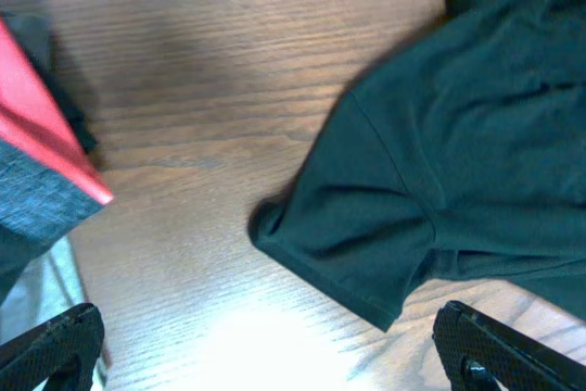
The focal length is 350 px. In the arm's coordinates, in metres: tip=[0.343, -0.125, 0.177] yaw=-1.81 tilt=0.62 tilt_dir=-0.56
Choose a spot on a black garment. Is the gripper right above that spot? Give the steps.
Black garment: pixel (455, 189)
Where the gripper would land: (216, 268)
Error right in the image ≈ 0.217 m
Error up in the image ≈ 0.070 m
Image right, in the arm's axes = (cos(yaw), sin(yaw)) = (cos(-1.81), sin(-1.81)) = (-0.237, -0.972)
Image up, in the arm's axes = (-sin(yaw), cos(yaw)) = (0.972, -0.237)
Move = error right * image right + error up * image up = 0.217 * (-0.237, -0.972) + 0.070 * (0.972, -0.237) = (0.017, -0.228) m
New position = tip + move = (0.343, -0.125) + (0.017, -0.228) = (0.360, -0.353) m
Distance to move = sqrt(0.017^2 + (-0.228)^2) = 0.229 m
Lined up (within 0.02 m)? 0.229 >= 0.02, so no
